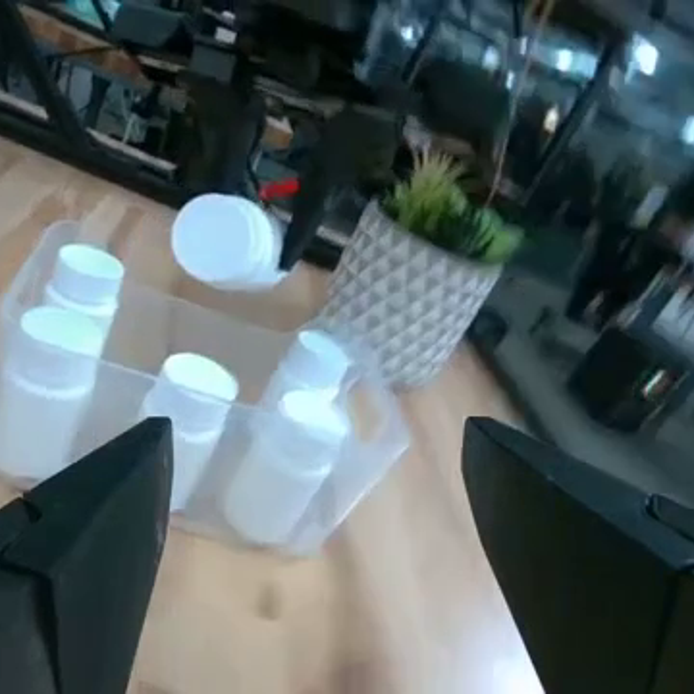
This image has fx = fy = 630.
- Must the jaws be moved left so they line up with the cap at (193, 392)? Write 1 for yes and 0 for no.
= 1
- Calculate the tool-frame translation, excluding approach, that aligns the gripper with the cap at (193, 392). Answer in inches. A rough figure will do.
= left 2 / down 2
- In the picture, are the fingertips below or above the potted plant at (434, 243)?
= below
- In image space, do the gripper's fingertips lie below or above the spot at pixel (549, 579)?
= above
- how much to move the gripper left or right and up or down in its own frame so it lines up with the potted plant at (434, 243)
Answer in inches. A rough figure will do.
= right 5 / down 2
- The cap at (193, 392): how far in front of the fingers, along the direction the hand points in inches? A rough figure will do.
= 6
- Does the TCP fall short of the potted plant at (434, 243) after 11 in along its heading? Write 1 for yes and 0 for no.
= 1
